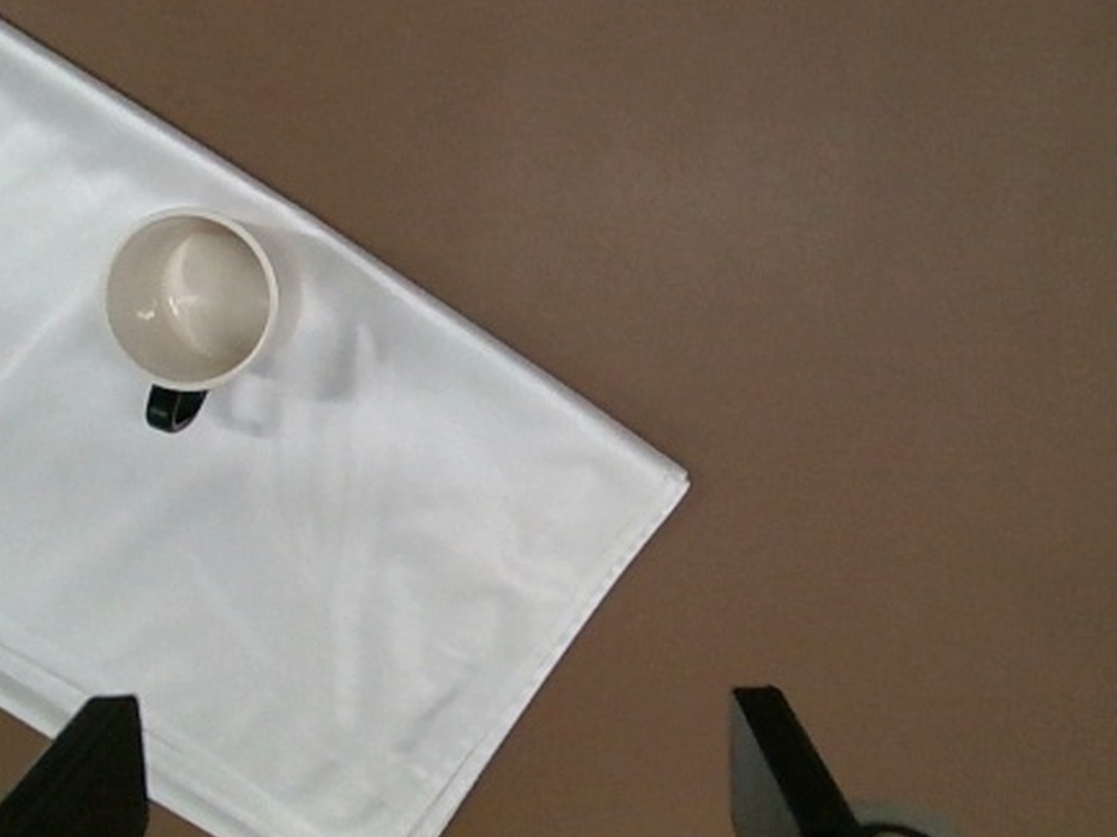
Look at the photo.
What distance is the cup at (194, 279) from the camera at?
roughly 60.0 cm
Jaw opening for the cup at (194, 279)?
roughly 9.6 cm
